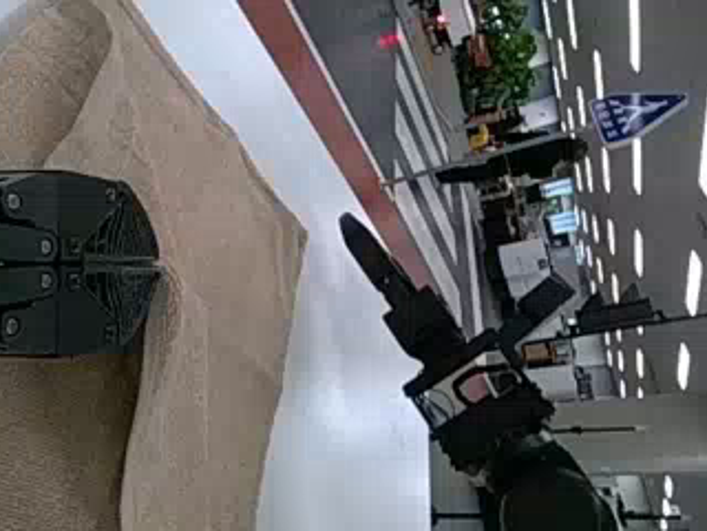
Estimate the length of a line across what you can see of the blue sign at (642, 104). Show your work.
Real span: about 47.2 cm
Edges: (597, 128), (668, 92)
Span in the image = sqrt((668 - 597)^2 + (128 - 92)^2) = 80 px
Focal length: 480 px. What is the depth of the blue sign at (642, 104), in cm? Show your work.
Distance from the camera = focal length * real span / span in the image = 480 * 47.2 / 80 = 283.2 cm
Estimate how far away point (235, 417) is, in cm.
39.0
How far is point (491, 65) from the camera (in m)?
9.45
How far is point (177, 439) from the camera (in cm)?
32.2
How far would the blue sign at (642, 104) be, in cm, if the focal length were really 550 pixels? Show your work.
Distance from the camera = focal length * real span / span in the image = 550 * 47.2 / 80 = 324.5 cm
